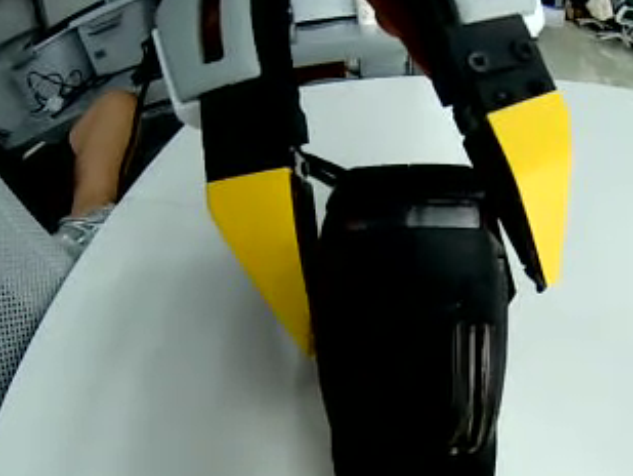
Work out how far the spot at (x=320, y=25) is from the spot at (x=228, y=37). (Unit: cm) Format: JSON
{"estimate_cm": 110.7}
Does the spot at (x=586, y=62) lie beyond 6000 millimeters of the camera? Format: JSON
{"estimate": false}
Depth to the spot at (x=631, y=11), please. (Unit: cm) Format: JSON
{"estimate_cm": 368.5}
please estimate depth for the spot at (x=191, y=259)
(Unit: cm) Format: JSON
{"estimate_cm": 24.0}
